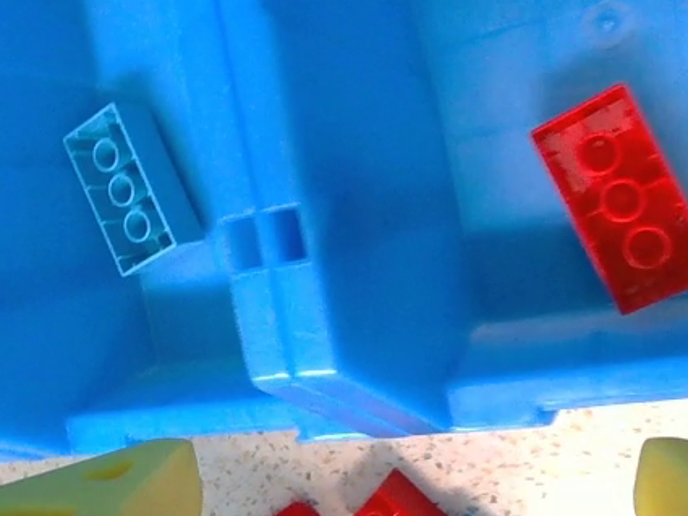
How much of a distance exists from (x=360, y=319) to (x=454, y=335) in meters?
0.064

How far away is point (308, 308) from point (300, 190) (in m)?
0.025

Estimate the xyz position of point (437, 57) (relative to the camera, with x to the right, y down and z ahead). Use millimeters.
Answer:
(34, -73, 225)

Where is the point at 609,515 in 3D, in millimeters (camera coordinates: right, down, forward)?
(96, 94, 224)

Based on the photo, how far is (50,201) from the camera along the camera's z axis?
0.267 m

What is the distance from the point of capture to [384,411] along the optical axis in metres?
0.165

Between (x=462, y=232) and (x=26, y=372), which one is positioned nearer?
(x=462, y=232)

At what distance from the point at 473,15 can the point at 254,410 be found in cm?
15.6

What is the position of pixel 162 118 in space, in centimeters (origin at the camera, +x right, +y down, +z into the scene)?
(-7.7, -6.0, 27.8)

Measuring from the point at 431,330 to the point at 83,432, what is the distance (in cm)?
14.7

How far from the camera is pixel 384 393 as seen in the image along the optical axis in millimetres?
153

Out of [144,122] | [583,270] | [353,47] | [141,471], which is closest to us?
[141,471]

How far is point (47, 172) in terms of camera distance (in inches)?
10.53

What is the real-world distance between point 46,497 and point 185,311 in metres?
0.218

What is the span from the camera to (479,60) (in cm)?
21.9

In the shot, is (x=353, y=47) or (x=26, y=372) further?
(x=26, y=372)

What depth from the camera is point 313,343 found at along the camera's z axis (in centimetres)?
13.7

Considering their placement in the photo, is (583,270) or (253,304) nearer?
(253,304)

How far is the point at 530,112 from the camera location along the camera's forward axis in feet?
0.703

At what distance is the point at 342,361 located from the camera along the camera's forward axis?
138 millimetres

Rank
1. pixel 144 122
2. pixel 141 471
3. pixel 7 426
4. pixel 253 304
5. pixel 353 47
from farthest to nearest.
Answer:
pixel 144 122 → pixel 7 426 → pixel 353 47 → pixel 253 304 → pixel 141 471

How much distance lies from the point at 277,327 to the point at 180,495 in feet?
0.173

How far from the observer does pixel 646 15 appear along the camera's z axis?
0.636ft
